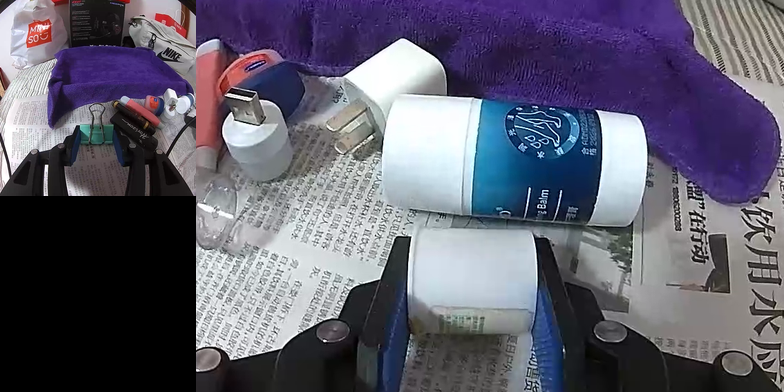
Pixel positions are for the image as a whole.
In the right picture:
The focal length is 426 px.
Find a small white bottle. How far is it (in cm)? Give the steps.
Location: (472, 280)
Opposite edges: (408, 280), (537, 283)
Size in pixels = √((537 − 408)² + (283 − 280)²) = 129 px
Actual size ≈ 3.1 cm
Depth = focal length × actual size ÷ size in pixels = 426 × 3.1 ÷ 129 = 10.2 cm
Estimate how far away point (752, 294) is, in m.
0.11
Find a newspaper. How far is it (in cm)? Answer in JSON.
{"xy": [774, 295], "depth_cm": 11.2}
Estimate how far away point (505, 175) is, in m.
0.11
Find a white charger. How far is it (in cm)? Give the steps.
Location: (387, 80)
Opposite edges: (328, 128), (436, 57)
Size in pixels = √((436 − 328)² + (128 − 57)²) = 129 px
Actual size ≈ 4.5 cm
Depth = focal length × actual size ÷ size in pixels = 426 × 4.5 ÷ 129 = 14.9 cm
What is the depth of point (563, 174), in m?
0.11
